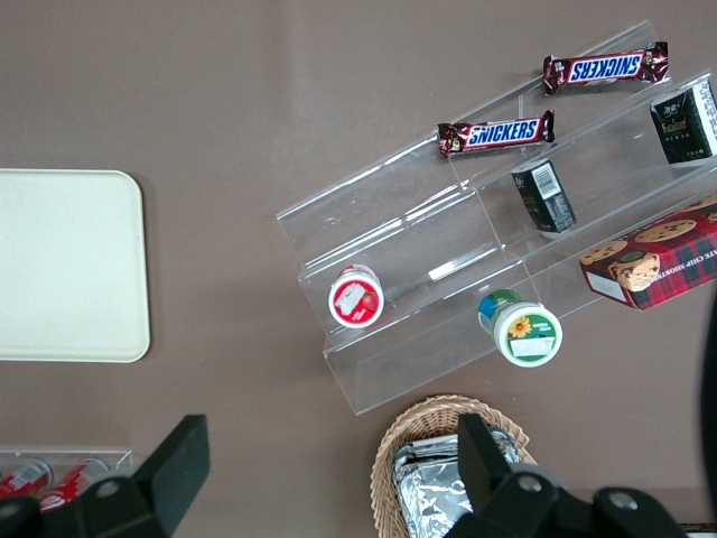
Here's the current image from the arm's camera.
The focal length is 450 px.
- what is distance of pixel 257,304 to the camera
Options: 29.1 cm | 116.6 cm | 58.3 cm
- 58.3 cm
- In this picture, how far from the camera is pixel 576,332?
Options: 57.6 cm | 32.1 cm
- 57.6 cm
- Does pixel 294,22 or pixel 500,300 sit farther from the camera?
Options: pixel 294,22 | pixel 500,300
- pixel 294,22
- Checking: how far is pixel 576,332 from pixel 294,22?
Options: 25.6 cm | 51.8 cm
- 51.8 cm
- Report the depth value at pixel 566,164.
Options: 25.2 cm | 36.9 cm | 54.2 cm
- 54.2 cm
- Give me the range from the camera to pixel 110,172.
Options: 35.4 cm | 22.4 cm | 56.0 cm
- 56.0 cm
